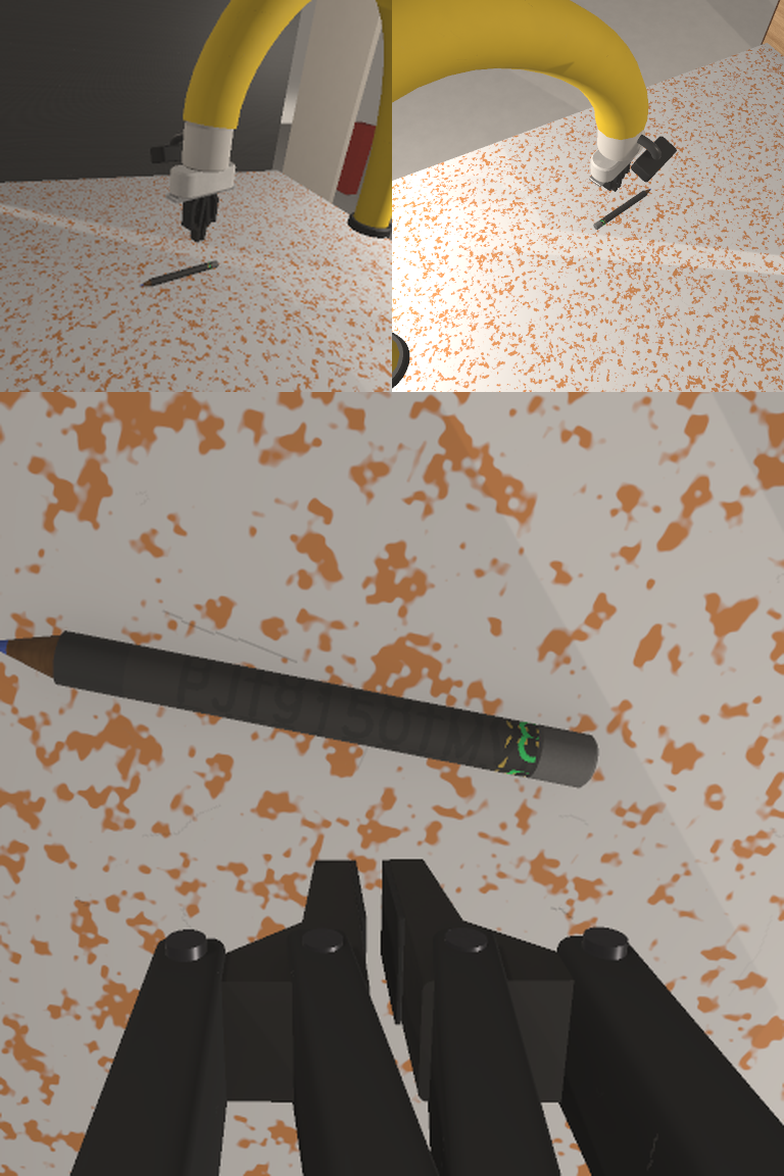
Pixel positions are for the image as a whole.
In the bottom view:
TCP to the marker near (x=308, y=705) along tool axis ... 2.5 in
